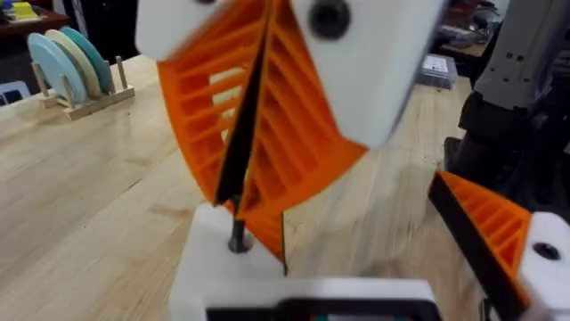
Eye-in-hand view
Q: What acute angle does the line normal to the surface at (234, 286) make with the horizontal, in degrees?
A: Approximately 66°
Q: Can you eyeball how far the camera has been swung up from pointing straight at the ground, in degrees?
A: Approximately 54°
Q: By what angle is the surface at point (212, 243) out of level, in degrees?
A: Approximately 30°
